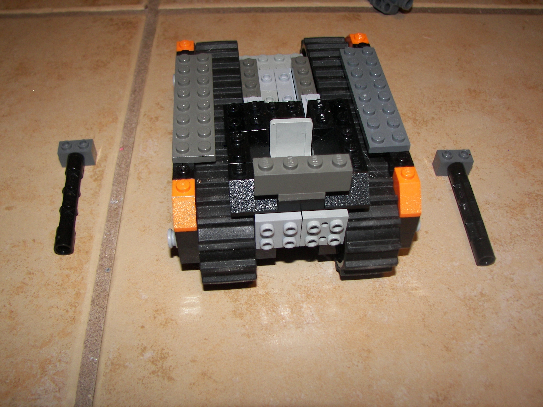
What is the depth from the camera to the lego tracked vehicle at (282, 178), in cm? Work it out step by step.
Edge pixels: (235, 42), (235, 282)
Physical size parallel to the image plane ≈ 10.4 cm
Apparent size = 282 - 42 = 240 px
Focal length ≈ 560 px
Distance from the camera = focal length · physical size / apparent size = 560 · 10.4 / 240 = 24.3 cm
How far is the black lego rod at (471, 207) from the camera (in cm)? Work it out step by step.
Edge pixels: (454, 162), (487, 265)
Physical size parallel to the image plane ≈ 4.8 cm
Apparent size = √((487 - 454)² + (265 - 162)²) = 108 px
Distance from the camera = focal length · physical size / apparent size = 560 · 4.8 / 108 = 24.9 cm
